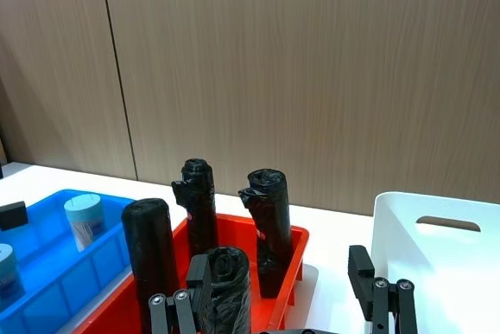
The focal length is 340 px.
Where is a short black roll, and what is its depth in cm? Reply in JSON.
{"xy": [147, 224], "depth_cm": 32.5}
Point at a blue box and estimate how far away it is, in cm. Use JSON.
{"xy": [62, 278], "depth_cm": 38.4}
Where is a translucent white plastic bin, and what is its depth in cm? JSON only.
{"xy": [481, 282], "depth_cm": 45.0}
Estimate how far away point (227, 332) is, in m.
0.239
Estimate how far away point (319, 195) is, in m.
0.646
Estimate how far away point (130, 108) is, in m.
0.706
